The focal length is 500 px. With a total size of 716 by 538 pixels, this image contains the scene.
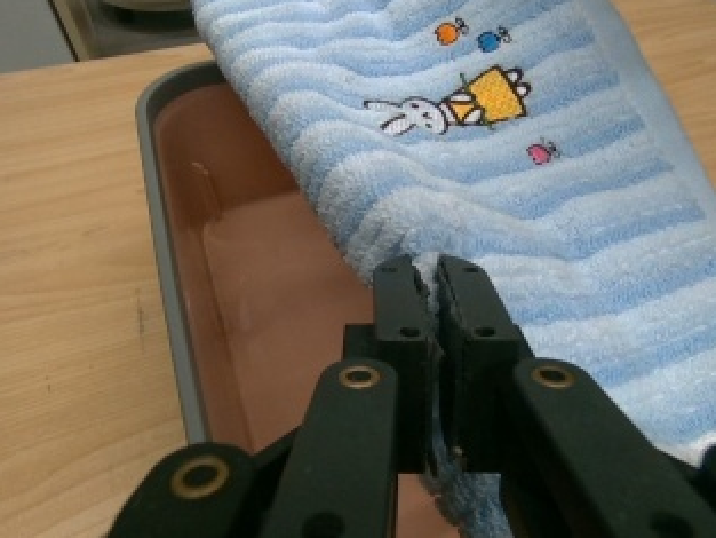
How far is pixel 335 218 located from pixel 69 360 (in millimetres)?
177

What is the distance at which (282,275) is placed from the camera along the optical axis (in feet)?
0.894

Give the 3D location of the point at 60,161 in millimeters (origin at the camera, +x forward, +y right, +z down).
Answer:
(337, -199, -72)

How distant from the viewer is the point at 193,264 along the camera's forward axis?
0.230 m

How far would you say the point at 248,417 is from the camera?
0.719 feet

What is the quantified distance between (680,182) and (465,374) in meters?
0.133

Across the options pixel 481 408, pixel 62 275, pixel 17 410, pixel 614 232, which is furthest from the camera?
pixel 62 275

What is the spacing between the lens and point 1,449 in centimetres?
21.4

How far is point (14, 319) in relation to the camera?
0.256 metres

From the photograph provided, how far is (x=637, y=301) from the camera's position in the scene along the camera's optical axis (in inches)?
6.03

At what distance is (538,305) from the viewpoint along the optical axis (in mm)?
142

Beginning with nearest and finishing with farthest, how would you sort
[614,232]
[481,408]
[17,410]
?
[481,408], [614,232], [17,410]

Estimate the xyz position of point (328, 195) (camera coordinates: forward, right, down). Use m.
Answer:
(0.137, -0.008, -0.020)

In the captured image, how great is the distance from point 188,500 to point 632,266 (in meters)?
0.152

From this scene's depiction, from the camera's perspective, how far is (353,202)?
0.433 ft

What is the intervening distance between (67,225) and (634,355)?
0.303 m

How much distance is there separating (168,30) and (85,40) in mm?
396

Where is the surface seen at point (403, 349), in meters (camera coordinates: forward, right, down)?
(0.078, 0.007, 0.013)

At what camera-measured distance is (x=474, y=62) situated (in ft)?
0.612

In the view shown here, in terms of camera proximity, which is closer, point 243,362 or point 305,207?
point 243,362

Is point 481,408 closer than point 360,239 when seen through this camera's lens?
Yes

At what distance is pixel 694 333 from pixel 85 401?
0.243 meters
